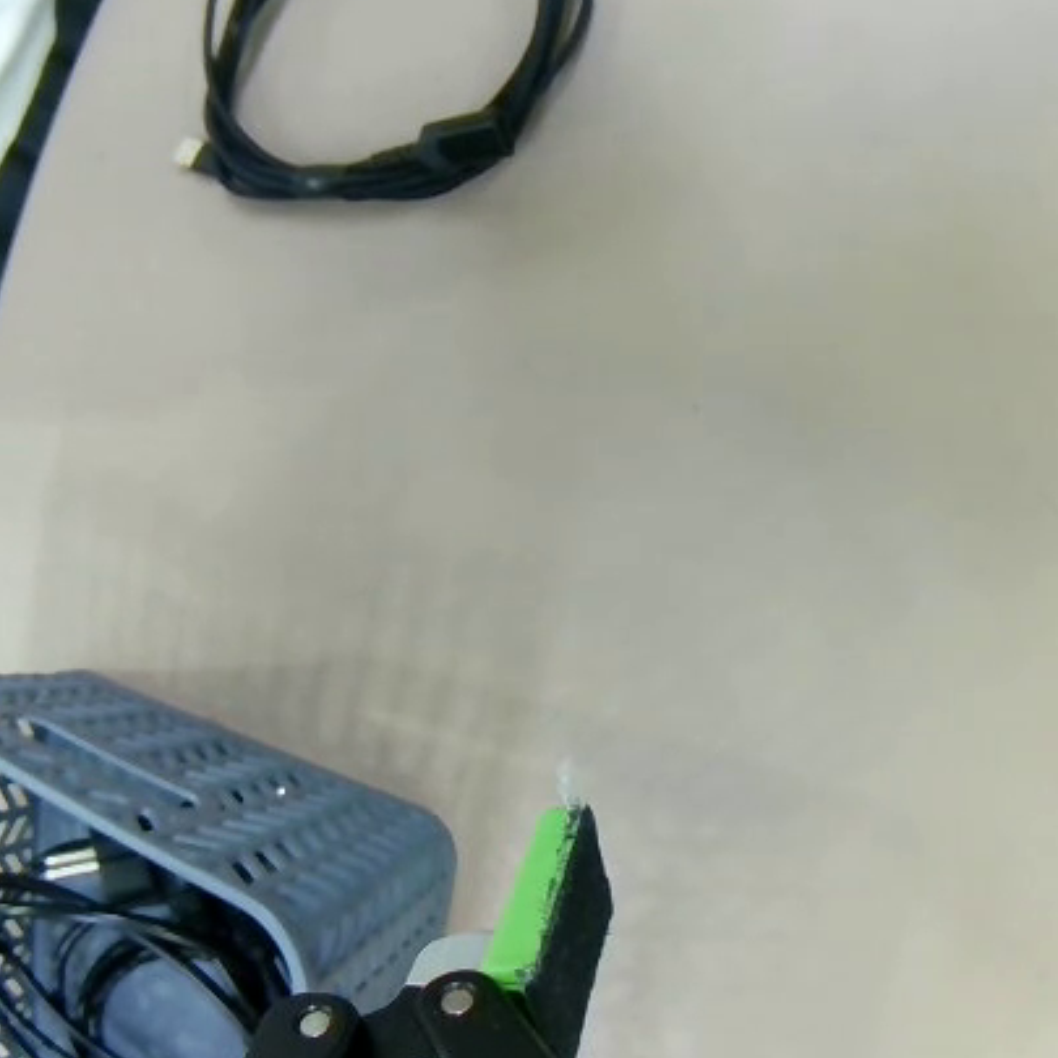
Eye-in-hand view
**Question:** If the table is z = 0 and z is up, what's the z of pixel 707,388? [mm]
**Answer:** 0 millimeters

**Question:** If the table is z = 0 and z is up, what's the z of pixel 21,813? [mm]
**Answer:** 18 millimeters

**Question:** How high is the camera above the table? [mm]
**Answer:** 313 millimeters

